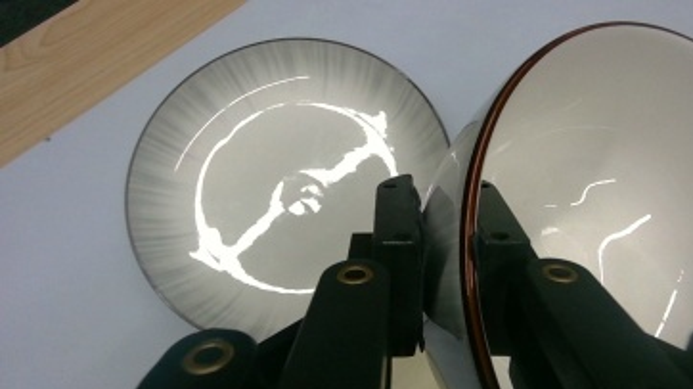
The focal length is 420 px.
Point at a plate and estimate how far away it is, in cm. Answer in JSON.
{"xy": [297, 121], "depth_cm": 26.2}
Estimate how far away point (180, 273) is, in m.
0.227
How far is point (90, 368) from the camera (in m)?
0.231
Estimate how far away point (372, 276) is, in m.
0.073
